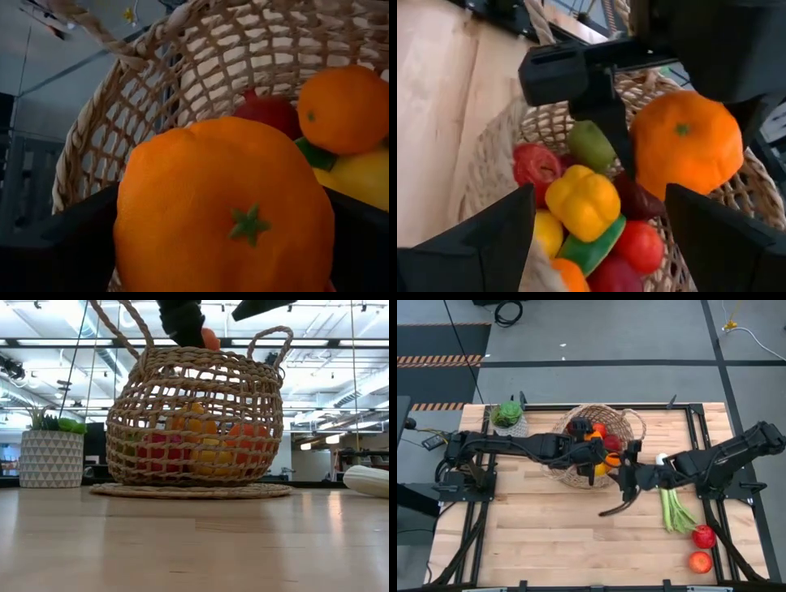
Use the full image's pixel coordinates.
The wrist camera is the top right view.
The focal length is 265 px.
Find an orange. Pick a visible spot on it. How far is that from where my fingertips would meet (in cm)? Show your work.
Where the fingertips would meet: pixel (606, 192), depth ≈ 10.9 cm
Orange: pixel (688, 145), depth ≈ 16.0 cm
Ahead = object depth − fingertip depth = 16.0 − 10.9 = 5.1 cm
Right of the fingertips ≈ 5.5 cm
Down from the fingertips ≈ -2.0 cm
Total distance = √(ahead² + right² + down²) = √(5.1² + 5.5² + (-2.0)²) = 7.8 cm
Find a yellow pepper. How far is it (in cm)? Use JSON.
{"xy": [582, 201], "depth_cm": 26.5}
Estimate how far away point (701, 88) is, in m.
0.112
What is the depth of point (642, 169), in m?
0.179
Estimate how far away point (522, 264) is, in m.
0.088
